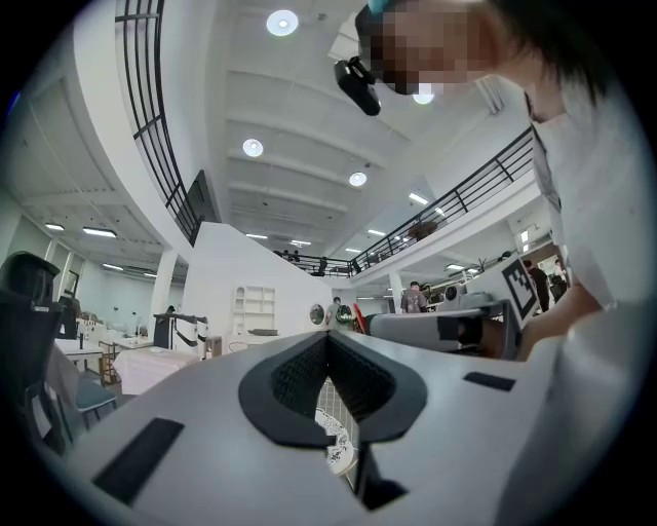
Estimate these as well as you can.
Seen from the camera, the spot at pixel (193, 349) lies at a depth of 1.81 meters.
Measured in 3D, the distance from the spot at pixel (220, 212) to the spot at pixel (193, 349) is 4.96 meters.
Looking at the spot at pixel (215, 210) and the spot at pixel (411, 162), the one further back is the spot at pixel (215, 210).
